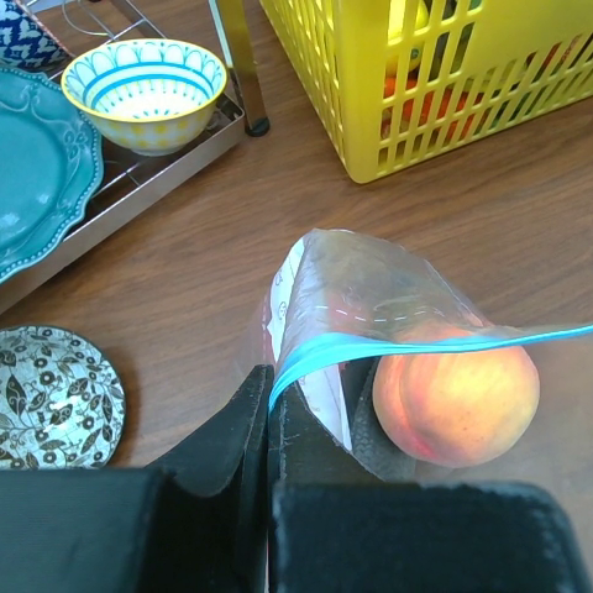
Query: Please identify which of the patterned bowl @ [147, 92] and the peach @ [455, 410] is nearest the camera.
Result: The peach, I think.
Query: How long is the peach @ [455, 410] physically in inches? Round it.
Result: 3 inches or so.
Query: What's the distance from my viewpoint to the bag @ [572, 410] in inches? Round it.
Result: Estimated at 14 inches.
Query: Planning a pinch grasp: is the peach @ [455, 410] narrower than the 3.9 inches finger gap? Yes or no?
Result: yes
